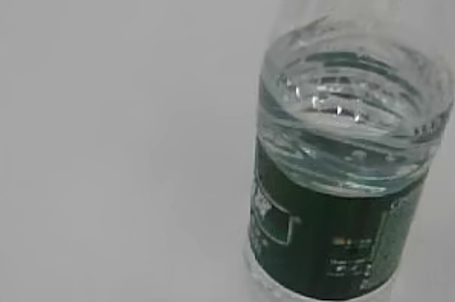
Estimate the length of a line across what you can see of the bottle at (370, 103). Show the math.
Actual size ≈ 5.7 cm
Opposite edges: (259, 95), (450, 110)
Apparent size = √((450 - 259)² + (110 - 95)²) = 192 px
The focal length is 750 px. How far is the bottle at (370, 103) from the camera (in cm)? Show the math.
Depth = focal length × actual size / apparent size = 750 × 5.7 / 192 = 22.3 cm
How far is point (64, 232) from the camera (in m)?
0.318
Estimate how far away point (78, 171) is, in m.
0.342
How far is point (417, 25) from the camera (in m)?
0.432
